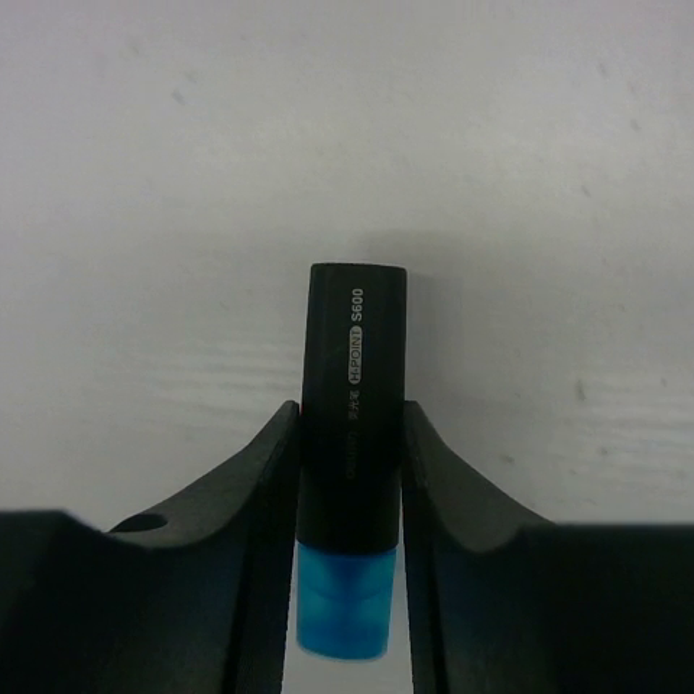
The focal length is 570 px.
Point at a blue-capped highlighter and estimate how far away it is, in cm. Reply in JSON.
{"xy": [356, 324], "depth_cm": 13.5}
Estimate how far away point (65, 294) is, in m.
0.19
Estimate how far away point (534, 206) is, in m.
0.16
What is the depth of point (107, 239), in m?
0.18
